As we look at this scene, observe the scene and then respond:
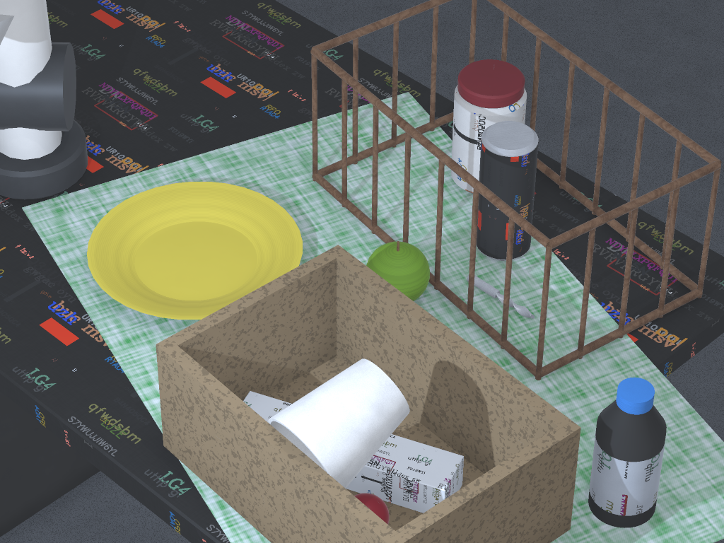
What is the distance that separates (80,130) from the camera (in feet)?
7.02

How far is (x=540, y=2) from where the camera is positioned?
409.2cm

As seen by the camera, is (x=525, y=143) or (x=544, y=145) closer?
(x=525, y=143)

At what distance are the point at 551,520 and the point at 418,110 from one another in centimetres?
61.5

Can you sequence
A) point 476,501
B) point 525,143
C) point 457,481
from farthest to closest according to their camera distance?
1. point 525,143
2. point 457,481
3. point 476,501

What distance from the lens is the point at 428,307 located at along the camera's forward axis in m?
1.99

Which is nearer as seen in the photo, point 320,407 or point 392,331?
point 320,407

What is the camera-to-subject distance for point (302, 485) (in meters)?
1.68

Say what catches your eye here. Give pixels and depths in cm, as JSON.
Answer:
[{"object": "cup", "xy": [344, 419], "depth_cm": 166.9}, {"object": "bottle", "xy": [627, 457], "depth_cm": 172.7}]

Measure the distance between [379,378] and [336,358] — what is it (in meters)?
0.25

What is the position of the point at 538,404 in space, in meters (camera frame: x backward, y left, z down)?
(-1.722, -0.143, 0.108)

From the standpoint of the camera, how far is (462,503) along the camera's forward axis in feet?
5.37

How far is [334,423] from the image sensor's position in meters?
1.67

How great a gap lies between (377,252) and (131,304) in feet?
0.76

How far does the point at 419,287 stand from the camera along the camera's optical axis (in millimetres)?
1968

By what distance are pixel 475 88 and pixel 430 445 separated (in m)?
0.39

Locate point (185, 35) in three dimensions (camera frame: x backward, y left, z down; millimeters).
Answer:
(-2331, 194, -259)

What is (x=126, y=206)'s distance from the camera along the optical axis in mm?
2075
